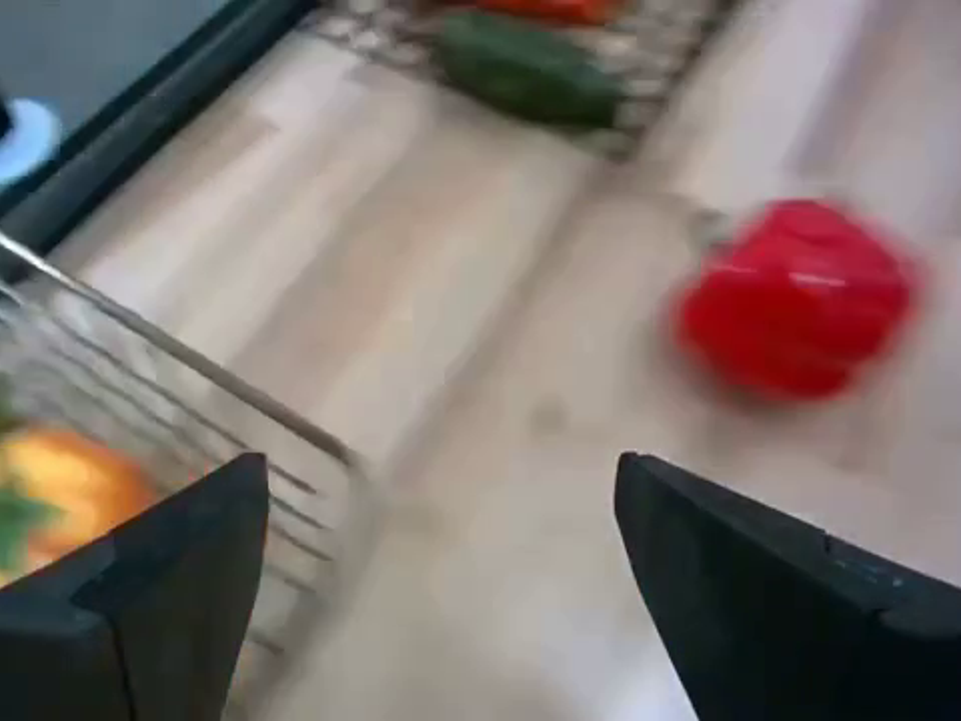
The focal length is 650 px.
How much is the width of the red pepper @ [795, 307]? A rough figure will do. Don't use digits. eight centimetres
